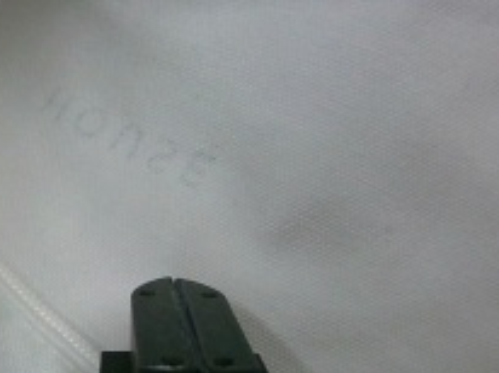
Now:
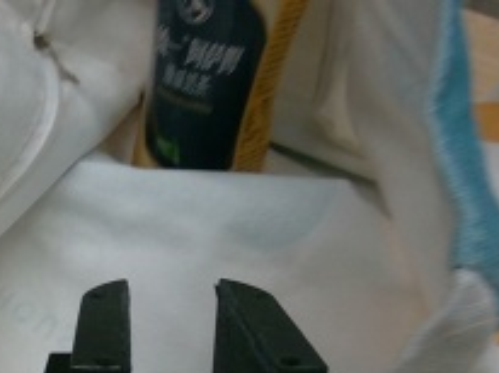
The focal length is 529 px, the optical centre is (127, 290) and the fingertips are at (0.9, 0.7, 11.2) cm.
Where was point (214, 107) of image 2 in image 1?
out of view
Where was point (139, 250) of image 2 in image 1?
[272, 13]
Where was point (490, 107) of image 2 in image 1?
out of view
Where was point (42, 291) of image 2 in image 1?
[116, 91]
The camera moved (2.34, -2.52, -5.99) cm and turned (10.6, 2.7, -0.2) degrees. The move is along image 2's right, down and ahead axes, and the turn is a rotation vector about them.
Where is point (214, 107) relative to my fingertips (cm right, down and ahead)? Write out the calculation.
Same point in image 1: out of view, so can't triangulate
Depth by eye ≈ 19.5 cm
Right of the camera = (x − centre x) × depth / focal length = (214 − 127) × 19.5 / 529 = 3.2 cm
Down from the camera = (y − centre y) × depth / focal length = (107 − 290) × 19.5 / 529 = -6.7 cm
Offset = (right, down, depth) − fingertips = (3.2, -6.7, 19.5) − (0.9, 0.7, 11.2) = (2.3, -7.4, 8.3) cm
Between the fingers? no
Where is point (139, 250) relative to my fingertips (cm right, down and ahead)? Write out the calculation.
Same point in image 1: (272, 13)
Lens distortion: small
With the camera's turn undone = (272, 13) rotated by (-10.6, -2.7, 0.2) degrees = (237, 131)
Shift in y = 131 − 250 = -119 px
Pixels from centre = 131 − 290 = -159 px
Depth = (focal length × move down − pixels from centre × move ahead) / shift = (529 × (-2.52) − (-159) × (-5.99)) / (-119) = (-1333.08 − 952.41) / (-119) = -2285.49 / (-119) = 19.2 cm
Right of the camera = (x − centre x) × depth / focal length = (139 − 127) × 19.2 / 529 = 0.4 cm
Down from the camera = (y − centre y) × depth / focal length = (250 − 290) × 19.2 / 529 = -1.5 cm
Offset = (right, down, depth) − fingertips = (0.4, -1.5, 19.2) − (0.9, 0.7, 11.2) = (-0.5, -2.2, 8.0) cm
Between the fingers? no
